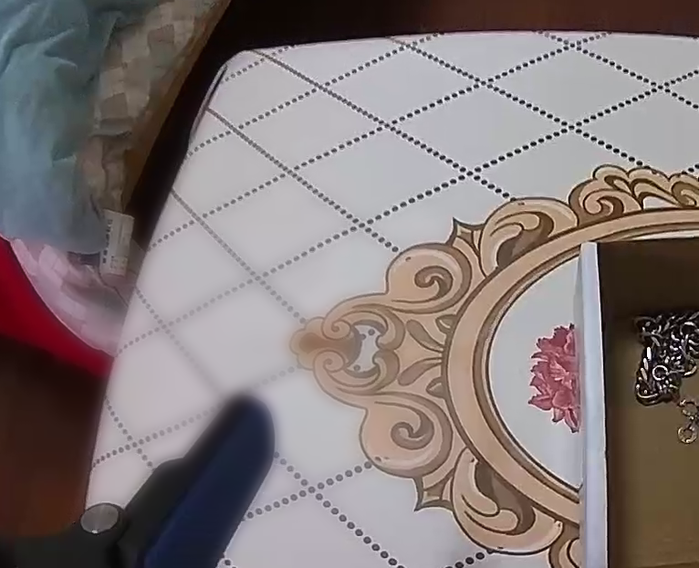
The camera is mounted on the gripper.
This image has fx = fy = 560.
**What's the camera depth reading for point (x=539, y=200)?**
268 millimeters

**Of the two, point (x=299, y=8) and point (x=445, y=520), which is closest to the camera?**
Point (x=445, y=520)

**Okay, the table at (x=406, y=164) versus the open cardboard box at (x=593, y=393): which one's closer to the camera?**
The open cardboard box

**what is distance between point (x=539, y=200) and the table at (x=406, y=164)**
77 millimeters

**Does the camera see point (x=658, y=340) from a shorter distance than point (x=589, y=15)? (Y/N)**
Y

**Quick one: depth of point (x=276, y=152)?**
336 millimeters

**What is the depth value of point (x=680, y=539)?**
182 millimeters

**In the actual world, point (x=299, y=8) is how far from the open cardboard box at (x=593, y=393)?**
1156 millimeters

